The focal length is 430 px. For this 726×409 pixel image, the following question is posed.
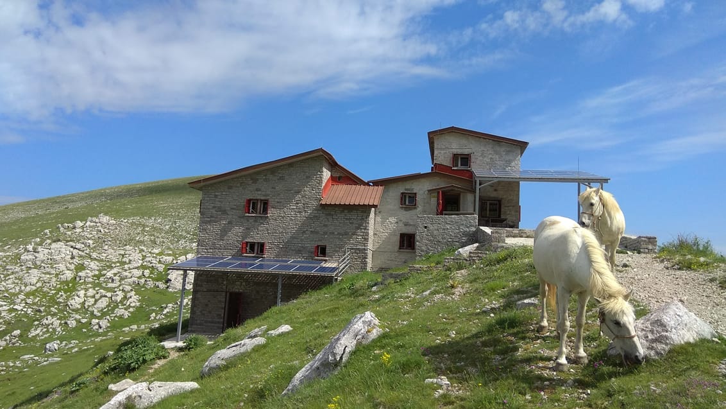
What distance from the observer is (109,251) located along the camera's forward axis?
4812cm

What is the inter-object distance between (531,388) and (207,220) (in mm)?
29000

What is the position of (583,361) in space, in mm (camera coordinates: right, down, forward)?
(3699, 2630, 7215)

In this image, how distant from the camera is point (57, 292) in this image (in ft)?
122

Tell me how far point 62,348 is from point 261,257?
13979mm

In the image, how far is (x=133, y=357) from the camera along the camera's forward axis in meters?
17.9

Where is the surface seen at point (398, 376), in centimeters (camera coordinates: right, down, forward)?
(63, 302, 758)

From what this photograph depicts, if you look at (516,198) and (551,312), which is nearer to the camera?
(551,312)

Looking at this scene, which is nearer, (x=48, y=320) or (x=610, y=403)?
(x=610, y=403)

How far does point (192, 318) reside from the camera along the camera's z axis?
30344 millimetres

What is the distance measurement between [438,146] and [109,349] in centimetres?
2797

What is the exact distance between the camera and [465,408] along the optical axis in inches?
251

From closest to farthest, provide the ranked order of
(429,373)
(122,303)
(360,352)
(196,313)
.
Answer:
1. (429,373)
2. (360,352)
3. (196,313)
4. (122,303)

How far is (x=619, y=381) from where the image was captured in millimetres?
6383

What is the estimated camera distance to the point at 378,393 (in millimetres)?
7176

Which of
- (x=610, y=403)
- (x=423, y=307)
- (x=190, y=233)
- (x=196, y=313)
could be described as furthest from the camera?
(x=190, y=233)

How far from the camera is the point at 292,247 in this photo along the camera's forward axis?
31.0 metres

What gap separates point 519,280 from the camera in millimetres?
13945

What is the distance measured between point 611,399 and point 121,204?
81.6m

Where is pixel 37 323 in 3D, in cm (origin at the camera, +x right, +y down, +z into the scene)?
(-2445, 891, 3238)

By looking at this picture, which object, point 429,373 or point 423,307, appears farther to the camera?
point 423,307

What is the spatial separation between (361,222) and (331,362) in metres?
22.2

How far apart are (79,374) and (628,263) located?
2440cm
